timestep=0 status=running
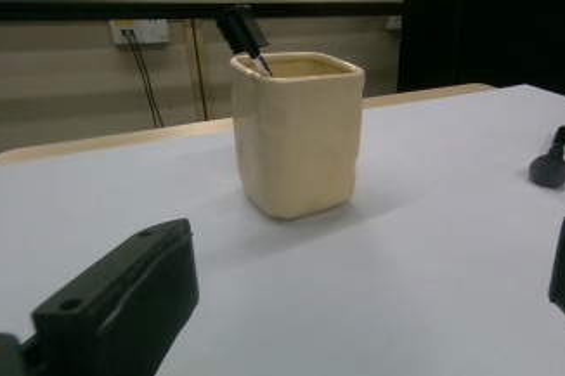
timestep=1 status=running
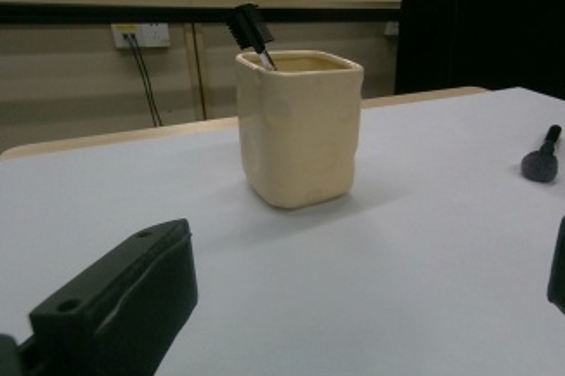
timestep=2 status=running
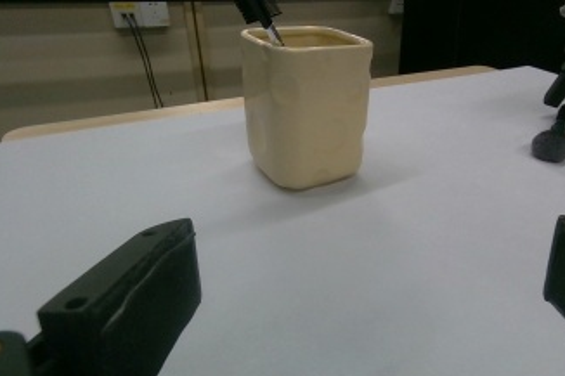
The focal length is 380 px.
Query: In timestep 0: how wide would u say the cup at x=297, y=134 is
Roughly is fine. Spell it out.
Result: Nine centimetres
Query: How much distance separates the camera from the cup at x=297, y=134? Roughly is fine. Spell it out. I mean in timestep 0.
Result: Twenty-five centimetres
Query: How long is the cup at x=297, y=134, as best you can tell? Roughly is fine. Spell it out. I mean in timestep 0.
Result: Thirteen centimetres
